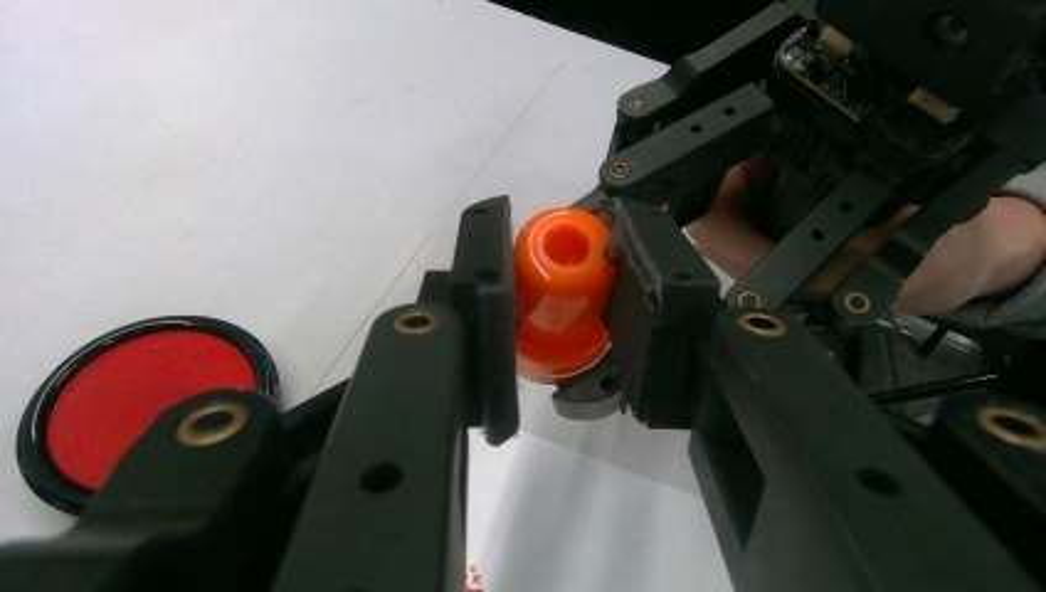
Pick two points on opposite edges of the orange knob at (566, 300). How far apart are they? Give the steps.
Physical span ≈ 3.5 cm
Edges: (566, 208), (566, 376)
Span in pixels = 376 - 208 = 168 px
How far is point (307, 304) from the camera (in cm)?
21.4
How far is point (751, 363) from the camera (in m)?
0.07
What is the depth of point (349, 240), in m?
0.24
